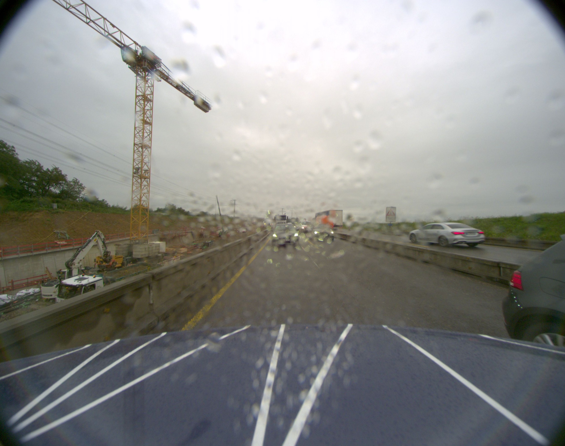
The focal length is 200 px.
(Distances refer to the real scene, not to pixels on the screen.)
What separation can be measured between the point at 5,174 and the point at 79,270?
41791mm

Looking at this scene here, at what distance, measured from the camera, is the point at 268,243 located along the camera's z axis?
627 inches

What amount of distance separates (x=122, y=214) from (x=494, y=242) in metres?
70.2

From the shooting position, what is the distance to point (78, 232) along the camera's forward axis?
37428 mm

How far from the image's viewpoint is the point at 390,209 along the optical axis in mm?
26574

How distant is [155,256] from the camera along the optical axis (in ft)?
113

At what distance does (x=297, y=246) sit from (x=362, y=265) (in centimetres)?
592

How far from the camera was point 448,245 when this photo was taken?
11.2m

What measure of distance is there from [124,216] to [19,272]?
31.7m

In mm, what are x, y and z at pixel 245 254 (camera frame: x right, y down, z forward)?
(-1881, 1476, 9917)

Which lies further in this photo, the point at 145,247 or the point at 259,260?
the point at 145,247

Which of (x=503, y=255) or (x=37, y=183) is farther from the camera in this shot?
(x=37, y=183)

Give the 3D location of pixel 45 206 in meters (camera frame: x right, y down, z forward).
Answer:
(-46.49, -3.68, 38.78)

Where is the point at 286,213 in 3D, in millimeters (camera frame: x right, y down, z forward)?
(583, -2632, 45515)

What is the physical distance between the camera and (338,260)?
28.4ft

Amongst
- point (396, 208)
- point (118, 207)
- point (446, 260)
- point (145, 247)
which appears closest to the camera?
point (446, 260)

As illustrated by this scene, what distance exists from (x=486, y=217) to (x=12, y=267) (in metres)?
56.3

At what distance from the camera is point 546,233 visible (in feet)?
48.9

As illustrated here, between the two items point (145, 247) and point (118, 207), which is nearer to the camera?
point (145, 247)

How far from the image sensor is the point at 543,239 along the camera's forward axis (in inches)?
564

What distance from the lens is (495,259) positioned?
90.0 inches

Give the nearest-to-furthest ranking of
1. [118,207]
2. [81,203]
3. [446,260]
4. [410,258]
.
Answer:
[446,260] → [410,258] → [81,203] → [118,207]

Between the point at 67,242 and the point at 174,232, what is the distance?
23.2 meters
